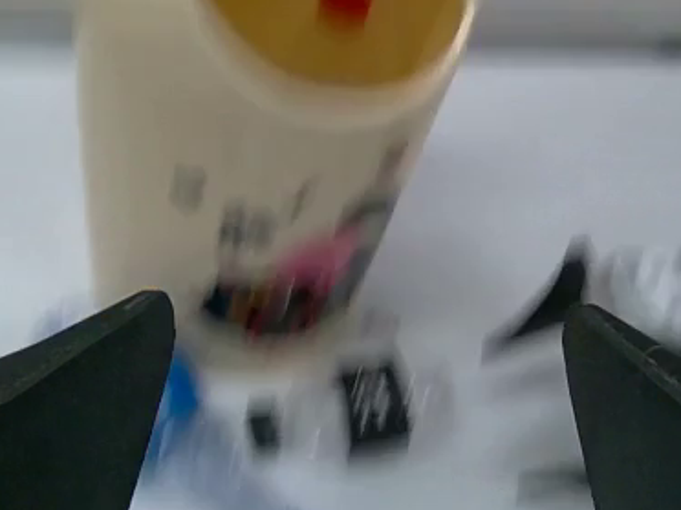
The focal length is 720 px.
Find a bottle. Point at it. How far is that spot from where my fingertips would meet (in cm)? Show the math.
Where the fingertips would meet: pixel (364, 314), depth ≈ 14.9 cm
Bottle: pixel (376, 408), depth ≈ 45.3 cm
Ahead = object depth - fingertip depth = 45.3 - 14.9 = 30.4 cm
Right of the fingertips ≈ -0.5 cm
Down from the fingertips ≈ 9.4 cm
Total distance = sqrt(ahead^2 + right^2 + down^2) = sqrt(30.4^2 + (-0.5)^2 + 9.4^2) = 31.8 cm
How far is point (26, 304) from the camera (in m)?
0.495
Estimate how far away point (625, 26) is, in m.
0.875
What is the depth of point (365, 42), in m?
0.392
